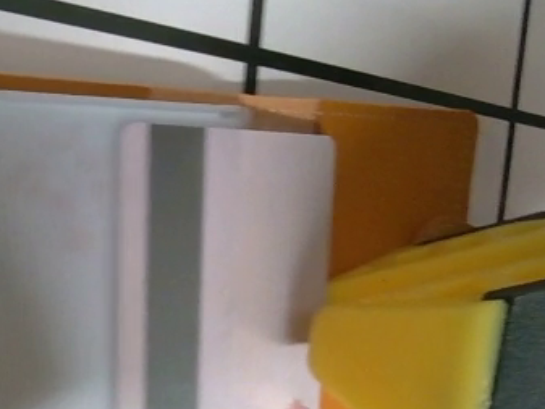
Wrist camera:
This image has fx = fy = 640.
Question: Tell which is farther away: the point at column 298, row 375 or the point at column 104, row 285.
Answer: The point at column 298, row 375

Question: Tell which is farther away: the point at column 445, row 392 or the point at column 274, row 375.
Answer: The point at column 274, row 375

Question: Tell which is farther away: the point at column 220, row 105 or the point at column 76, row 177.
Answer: The point at column 220, row 105

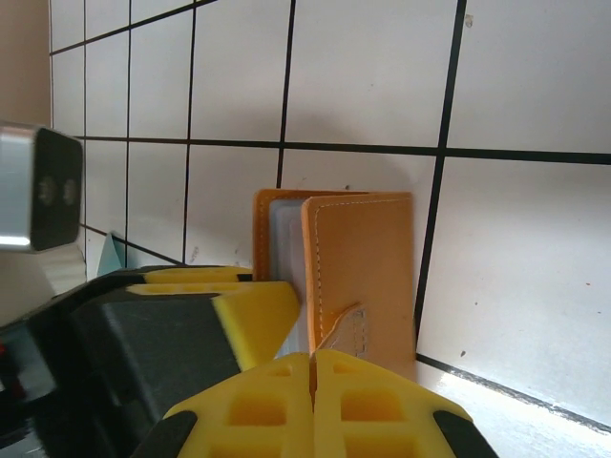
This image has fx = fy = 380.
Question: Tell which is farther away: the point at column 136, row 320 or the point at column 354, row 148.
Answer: The point at column 354, row 148

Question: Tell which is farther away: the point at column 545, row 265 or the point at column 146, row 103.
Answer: The point at column 146, row 103

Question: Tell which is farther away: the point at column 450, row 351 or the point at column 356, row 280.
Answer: The point at column 450, row 351

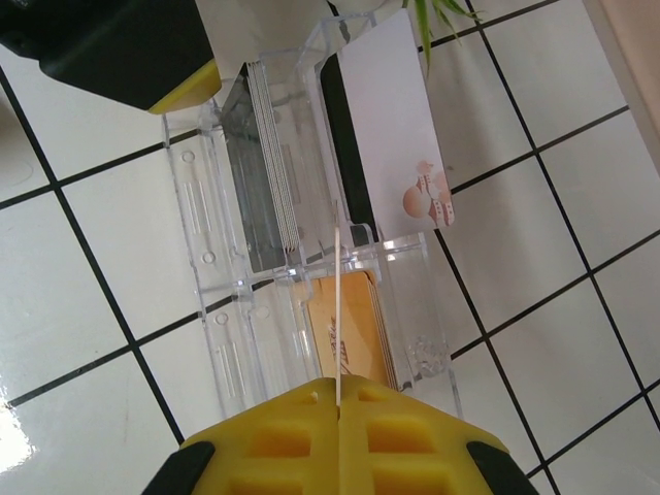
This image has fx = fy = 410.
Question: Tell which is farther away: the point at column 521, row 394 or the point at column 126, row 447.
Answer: The point at column 521, row 394

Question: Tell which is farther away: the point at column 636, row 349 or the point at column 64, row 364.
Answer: The point at column 636, row 349

